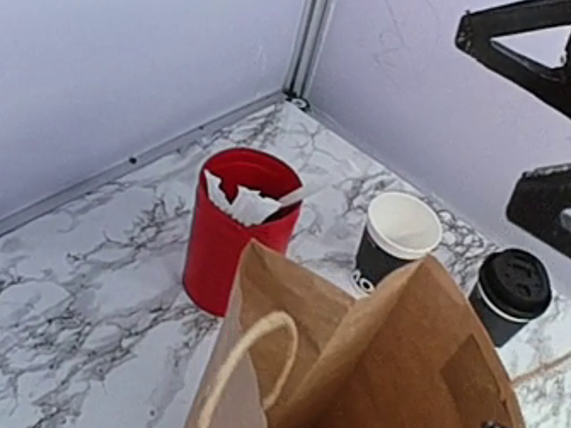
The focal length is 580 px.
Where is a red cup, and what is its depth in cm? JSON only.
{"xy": [217, 239], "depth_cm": 54.4}
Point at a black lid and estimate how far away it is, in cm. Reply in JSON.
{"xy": [512, 280], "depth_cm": 54.9}
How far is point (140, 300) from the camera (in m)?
0.610
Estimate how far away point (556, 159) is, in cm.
72.0
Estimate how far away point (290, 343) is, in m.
0.290
